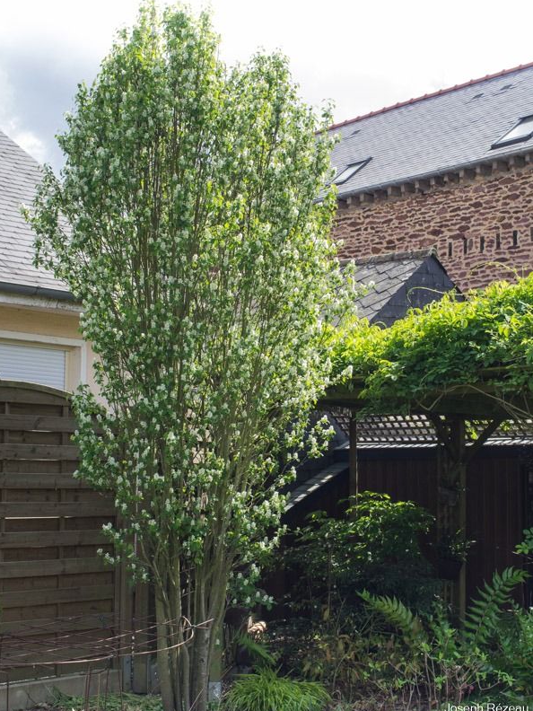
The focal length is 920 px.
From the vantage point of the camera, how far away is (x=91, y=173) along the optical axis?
6039mm

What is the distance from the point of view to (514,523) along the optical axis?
34.4 feet

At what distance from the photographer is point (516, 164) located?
18.7m

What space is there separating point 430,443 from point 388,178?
11.1 meters

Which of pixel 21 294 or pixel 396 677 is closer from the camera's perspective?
pixel 396 677

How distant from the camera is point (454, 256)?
20.1 m

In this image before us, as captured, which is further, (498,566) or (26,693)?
(498,566)

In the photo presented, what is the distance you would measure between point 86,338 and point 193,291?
2.65 ft

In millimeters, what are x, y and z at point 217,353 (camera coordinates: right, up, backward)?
(-322, 15, -6086)

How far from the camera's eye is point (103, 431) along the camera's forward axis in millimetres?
6452

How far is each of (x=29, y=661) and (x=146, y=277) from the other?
8.63 feet

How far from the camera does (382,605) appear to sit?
6.80 meters

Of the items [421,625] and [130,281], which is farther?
[421,625]

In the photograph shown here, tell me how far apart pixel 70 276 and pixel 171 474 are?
5.03ft

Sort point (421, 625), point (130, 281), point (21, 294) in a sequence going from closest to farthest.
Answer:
point (130, 281)
point (421, 625)
point (21, 294)

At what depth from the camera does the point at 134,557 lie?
6.04 metres

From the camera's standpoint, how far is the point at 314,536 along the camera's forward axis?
8085 millimetres

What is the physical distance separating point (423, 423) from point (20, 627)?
558cm

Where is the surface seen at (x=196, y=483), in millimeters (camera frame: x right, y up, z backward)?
(-444, -807, -5823)

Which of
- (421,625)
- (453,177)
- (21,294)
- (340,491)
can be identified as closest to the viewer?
(421,625)

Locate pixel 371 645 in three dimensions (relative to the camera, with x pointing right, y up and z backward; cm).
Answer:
(80, -223, -710)

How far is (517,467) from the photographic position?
10.5m

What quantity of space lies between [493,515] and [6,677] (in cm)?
636
